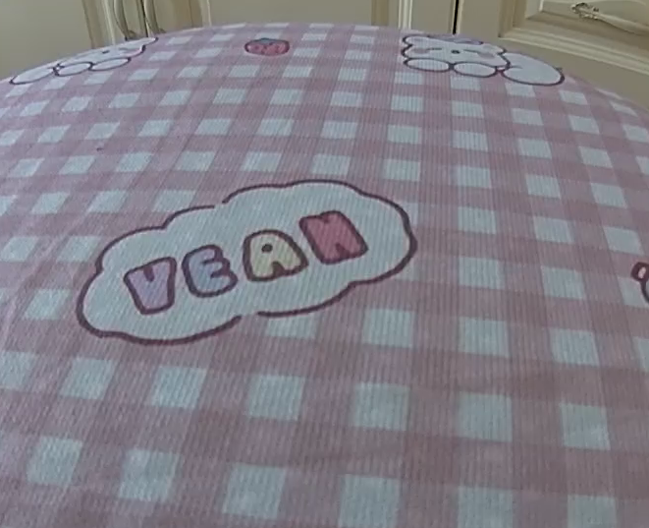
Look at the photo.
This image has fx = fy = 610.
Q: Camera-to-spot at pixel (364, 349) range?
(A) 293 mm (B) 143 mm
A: (B) 143 mm
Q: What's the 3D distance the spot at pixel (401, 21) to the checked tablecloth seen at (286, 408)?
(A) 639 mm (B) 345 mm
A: (A) 639 mm
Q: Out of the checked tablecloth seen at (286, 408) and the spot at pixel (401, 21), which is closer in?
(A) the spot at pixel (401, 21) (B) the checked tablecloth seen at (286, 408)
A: (B) the checked tablecloth seen at (286, 408)
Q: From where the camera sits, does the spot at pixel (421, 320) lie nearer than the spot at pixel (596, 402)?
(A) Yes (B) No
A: (B) No
